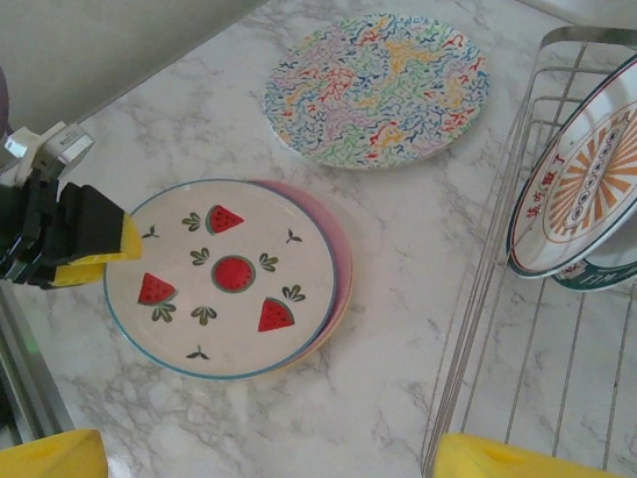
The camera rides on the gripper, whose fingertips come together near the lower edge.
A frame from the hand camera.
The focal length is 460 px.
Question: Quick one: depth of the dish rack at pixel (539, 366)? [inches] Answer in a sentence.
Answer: Measured from the camera, the dish rack at pixel (539, 366) is 14.4 in away.

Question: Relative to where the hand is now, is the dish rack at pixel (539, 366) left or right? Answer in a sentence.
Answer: The lateral correction needed for the dish rack at pixel (539, 366) is to the right.

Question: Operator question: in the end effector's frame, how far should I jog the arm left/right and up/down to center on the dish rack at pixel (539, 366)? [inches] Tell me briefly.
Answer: Go 8.5 in to the right and 5.7 in down.

